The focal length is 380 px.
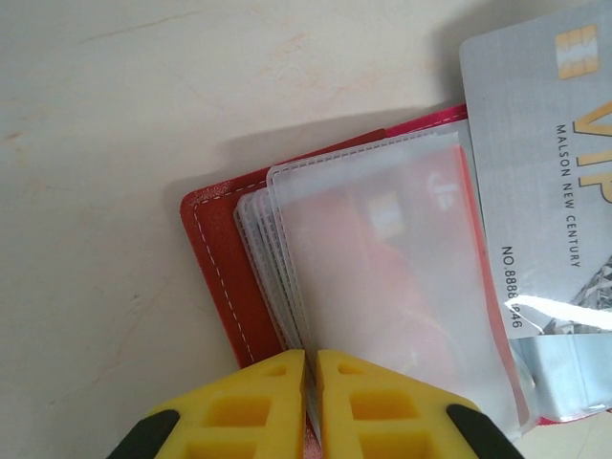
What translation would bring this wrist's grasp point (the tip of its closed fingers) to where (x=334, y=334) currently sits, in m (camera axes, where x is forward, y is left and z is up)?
(0.002, -0.005, 0.008)

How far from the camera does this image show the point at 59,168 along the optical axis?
0.282 ft

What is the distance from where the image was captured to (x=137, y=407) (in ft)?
0.306

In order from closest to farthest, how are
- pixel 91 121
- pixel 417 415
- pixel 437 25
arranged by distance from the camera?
pixel 417 415 < pixel 91 121 < pixel 437 25

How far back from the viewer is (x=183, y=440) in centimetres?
5.6

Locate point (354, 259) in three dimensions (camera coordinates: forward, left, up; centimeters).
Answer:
(9.5, -1.2, -0.8)

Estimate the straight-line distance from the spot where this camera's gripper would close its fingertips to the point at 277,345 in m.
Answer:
0.011

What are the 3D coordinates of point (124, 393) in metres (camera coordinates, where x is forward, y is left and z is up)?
(0.092, 0.045, -0.041)

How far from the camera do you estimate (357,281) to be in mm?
96

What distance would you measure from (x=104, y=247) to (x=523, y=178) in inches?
4.42

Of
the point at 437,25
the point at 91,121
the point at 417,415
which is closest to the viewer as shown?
the point at 417,415

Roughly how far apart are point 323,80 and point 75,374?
0.097 meters

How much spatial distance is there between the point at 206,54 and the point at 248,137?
2.2cm

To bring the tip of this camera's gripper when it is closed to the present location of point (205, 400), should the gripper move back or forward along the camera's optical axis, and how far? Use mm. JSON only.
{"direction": "back", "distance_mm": 26}

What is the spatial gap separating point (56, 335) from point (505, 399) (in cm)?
12.3

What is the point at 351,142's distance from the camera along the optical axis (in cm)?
10.2

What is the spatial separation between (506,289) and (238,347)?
0.260 ft

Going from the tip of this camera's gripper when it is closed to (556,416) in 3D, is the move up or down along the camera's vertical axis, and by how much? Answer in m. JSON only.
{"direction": "down", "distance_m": 0.023}

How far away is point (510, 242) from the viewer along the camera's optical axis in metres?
0.109

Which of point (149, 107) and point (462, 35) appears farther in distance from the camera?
point (462, 35)

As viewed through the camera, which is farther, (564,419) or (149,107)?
(564,419)

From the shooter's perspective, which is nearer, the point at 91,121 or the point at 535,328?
the point at 91,121

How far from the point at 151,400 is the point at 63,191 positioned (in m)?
0.055

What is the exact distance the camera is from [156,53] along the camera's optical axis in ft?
0.294

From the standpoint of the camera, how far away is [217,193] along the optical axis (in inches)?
3.66

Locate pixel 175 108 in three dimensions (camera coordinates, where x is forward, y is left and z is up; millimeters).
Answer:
(92, 32, 29)

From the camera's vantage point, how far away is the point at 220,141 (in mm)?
95
